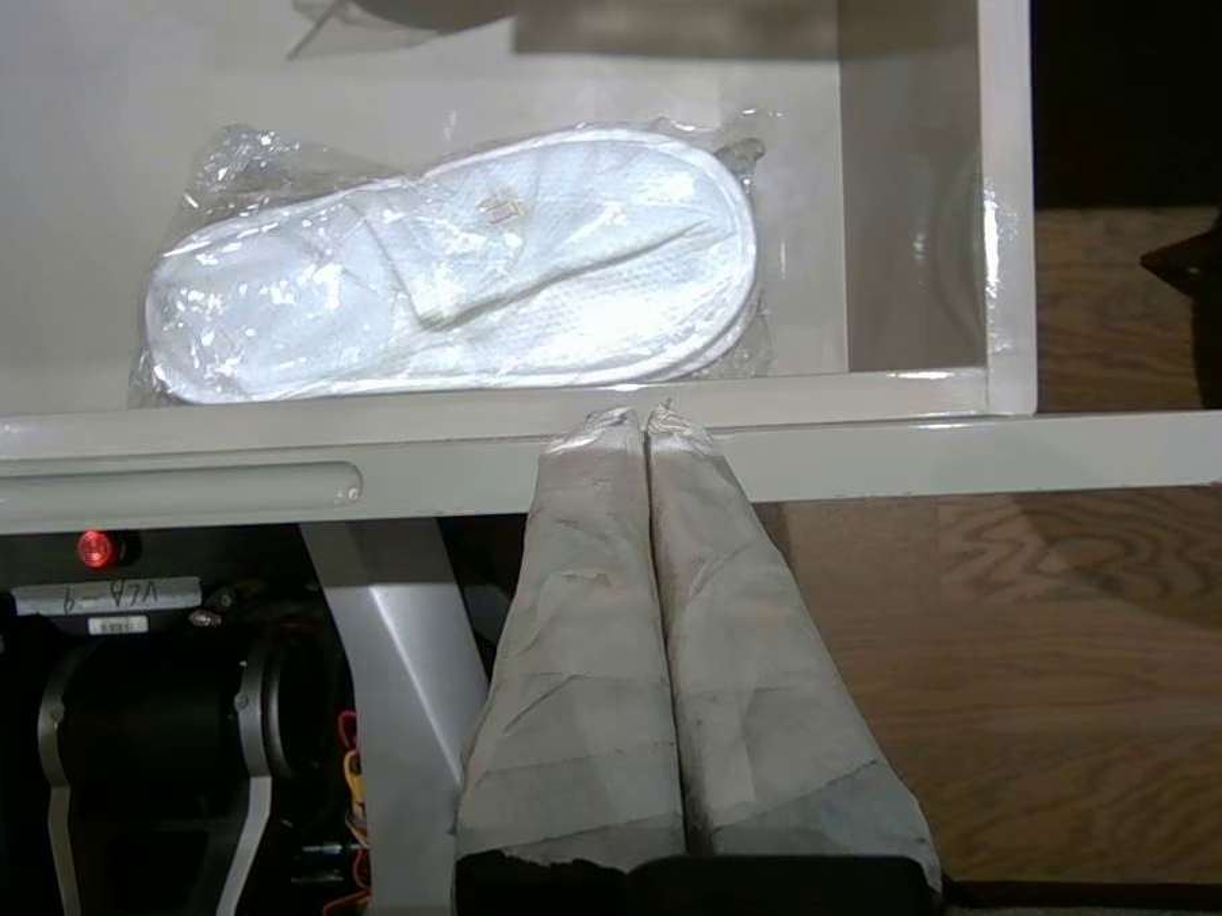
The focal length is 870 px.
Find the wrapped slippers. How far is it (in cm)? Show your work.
Pixel: (454, 268)
Edges: (152, 278), (757, 248)
Size in the image = sqrt((757 - 152)**2 + (278 - 248)**2) = 606 px
Physical size ~ 26.0 cm
Depth = focal length * physical size / size in the image = 870 * 26.0 / 606 = 37.3 cm
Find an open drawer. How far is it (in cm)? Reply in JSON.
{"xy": [508, 466], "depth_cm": 21.0}
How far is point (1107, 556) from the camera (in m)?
0.788
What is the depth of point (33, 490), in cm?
21.9
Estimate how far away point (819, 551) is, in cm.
79.3
